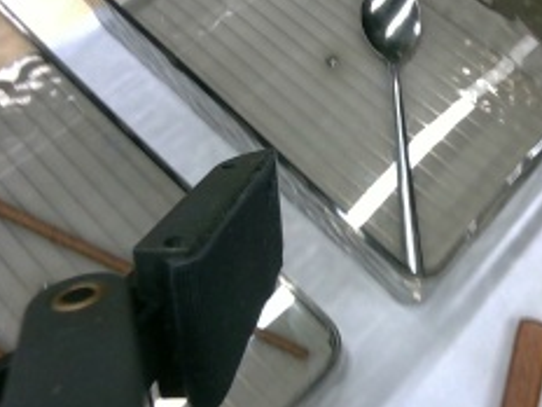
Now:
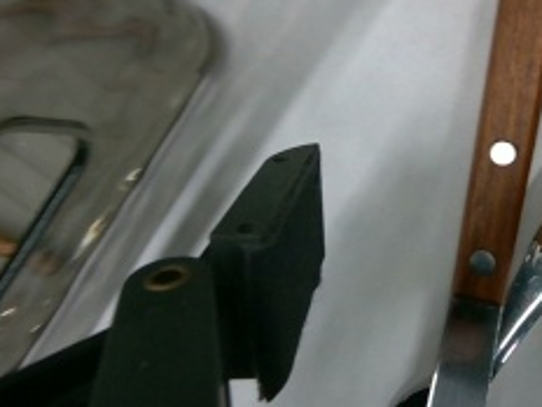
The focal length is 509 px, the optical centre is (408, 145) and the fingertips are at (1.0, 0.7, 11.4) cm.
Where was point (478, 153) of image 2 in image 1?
out of view
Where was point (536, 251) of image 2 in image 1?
out of view
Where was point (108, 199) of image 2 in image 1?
out of view
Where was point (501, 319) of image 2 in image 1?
out of view
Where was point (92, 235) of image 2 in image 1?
out of view
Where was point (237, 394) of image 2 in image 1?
out of view
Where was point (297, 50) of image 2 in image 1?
[389, 375]
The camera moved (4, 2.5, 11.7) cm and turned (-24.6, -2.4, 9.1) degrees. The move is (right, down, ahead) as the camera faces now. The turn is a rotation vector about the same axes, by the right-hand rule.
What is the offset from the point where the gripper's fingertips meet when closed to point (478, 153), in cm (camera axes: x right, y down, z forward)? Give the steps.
In image 1: out of view, so can't triangulate
Estimated depth ≈ 12.7 cm
Right of the camera = (x - centre x) · depth / focal length = (478 - 408) · 12.7 / 509 = 1.7 cm
Down from the camera = (y - centre y) · depth / focal length = (153 - 145) · 12.7 / 509 = 0.2 cm
Offset = (right, down, depth) - fingertips = (1.7, 0.2, 12.7) - (1.0, 0.7, 11.4) = (0.7, -0.5, 1.3) cm
Would the fingertips close on that exact spot? maybe
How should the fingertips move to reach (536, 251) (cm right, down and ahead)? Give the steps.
In image 1: out of view, so can't triangulate
Estimated depth ≈ 12.7 cm
Right of the camera = (x - centre x) · depth / focal length = (536 - 408) · 12.7 / 509 = 3.2 cm
Down from the camera = (y - centre y) · depth / focal length = (251 - 145) · 12.7 / 509 = 2.6 cm
Offset = (right, down, depth) - fingertips = (3.2, 2.6, 12.7) - (1.0, 0.7, 11.4) = (2.2, 1.9, 1.3) cm
Would the fingertips close on that exact spot? no
